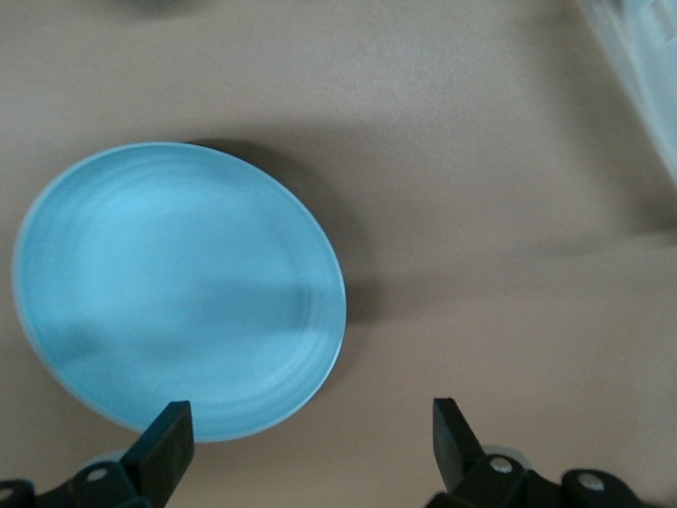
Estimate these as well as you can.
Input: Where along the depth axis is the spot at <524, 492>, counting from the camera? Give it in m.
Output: 0.096 metres.
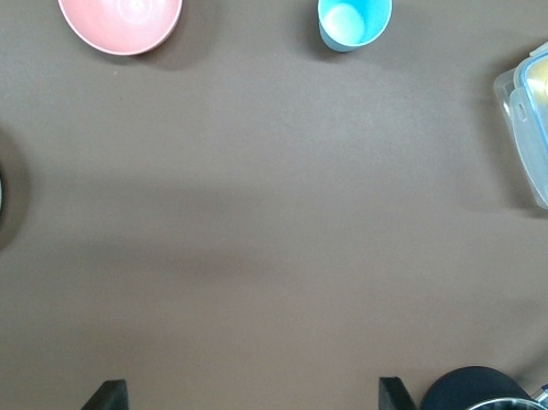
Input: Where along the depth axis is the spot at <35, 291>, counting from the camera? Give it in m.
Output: 0.581 metres.
